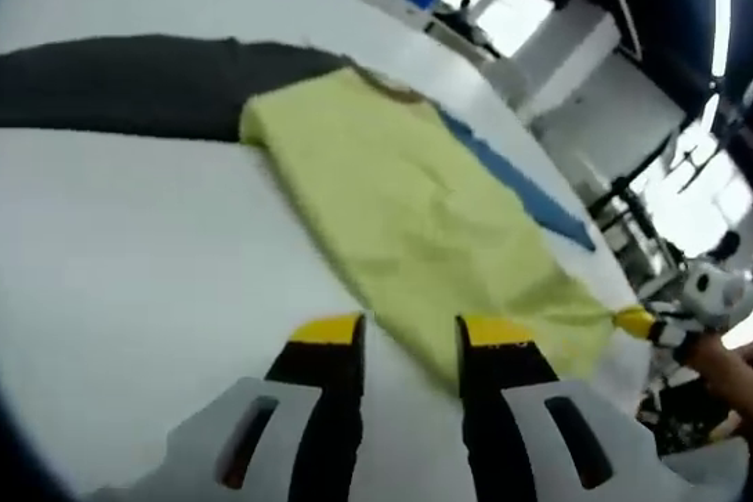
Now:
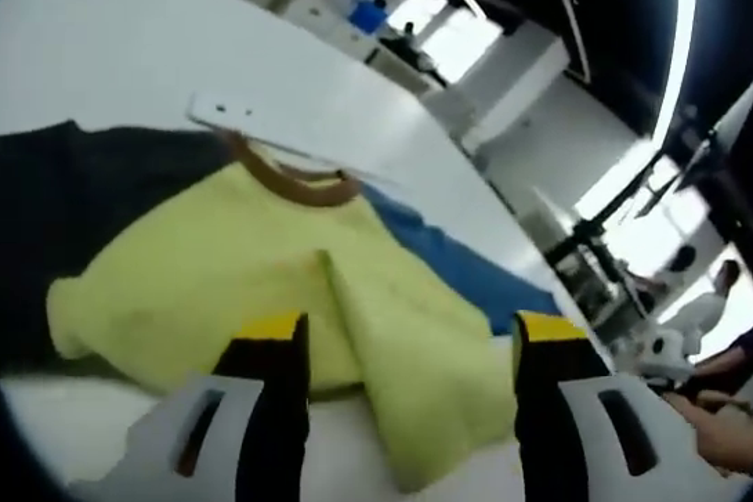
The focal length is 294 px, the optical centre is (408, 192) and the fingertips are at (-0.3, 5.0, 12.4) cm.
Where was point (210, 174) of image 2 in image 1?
[334, 71]
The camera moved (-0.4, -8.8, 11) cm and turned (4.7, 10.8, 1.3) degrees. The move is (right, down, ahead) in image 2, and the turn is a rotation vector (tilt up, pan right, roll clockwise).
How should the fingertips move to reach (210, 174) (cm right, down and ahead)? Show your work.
Match in image 1: (334, 71)
Lens distortion: too large to triangulate
Depth by eye ≈ 15.7 cm
Right of the camera ≈ -12.6 cm
Down from the camera ≈ -1.1 cm
From the fingertips = (right, down, depth) − fingertips = (-12.6, -1.1, 15.7) − (-0.3, 5.0, 12.4) = (-12.3, -6.1, 3.3) cm
If I closed now, would that point be between the fingertips? no
